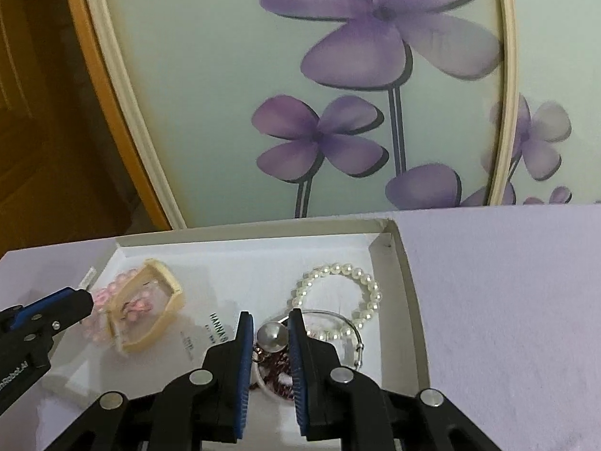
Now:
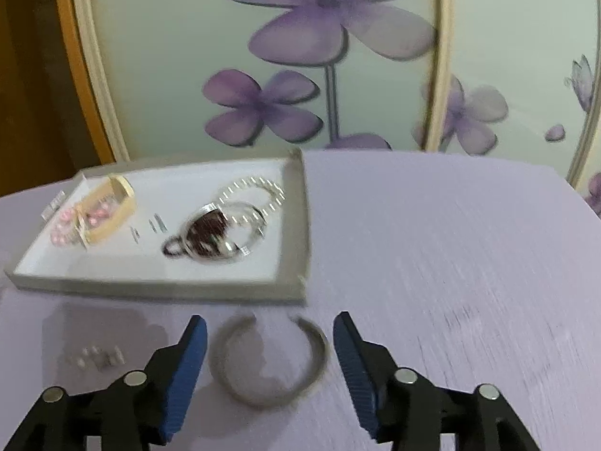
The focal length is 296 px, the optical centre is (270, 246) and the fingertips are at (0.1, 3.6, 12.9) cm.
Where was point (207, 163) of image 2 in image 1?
[272, 237]
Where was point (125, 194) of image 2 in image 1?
[170, 288]
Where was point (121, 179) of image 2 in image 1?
[162, 269]
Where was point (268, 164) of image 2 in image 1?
[353, 240]
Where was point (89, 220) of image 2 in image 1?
[126, 315]
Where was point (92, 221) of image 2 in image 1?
[131, 318]
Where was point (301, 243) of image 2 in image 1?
[414, 378]
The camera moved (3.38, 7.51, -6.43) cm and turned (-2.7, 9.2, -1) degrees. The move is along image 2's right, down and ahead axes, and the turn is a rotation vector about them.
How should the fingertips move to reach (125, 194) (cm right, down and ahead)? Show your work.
Same point in image 1: (170, 288)
Lens distortion: too large to triangulate
Estimated depth ~ 28.0 cm
Right of the camera ~ -15.2 cm
Down from the camera ~ -5.5 cm
Offset = (right, down, depth) - fingertips = (-15.2, -5.5, 28.0) - (0.1, 3.6, 12.9) = (-15.3, -9.1, 15.1) cm
If I closed now, would that point be between the fingertips? no
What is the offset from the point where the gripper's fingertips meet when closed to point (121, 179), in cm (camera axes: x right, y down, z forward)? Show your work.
Same point in image 1: (162, 269)
Lens distortion: too large to triangulate
Estimated depth ~ 27.3 cm
Right of the camera ~ -15.5 cm
Down from the camera ~ -6.9 cm
Offset = (right, down, depth) - fingertips = (-15.5, -6.9, 27.3) - (0.1, 3.6, 12.9) = (-15.6, -10.5, 14.4) cm
If I closed now, would that point be between the fingertips? no
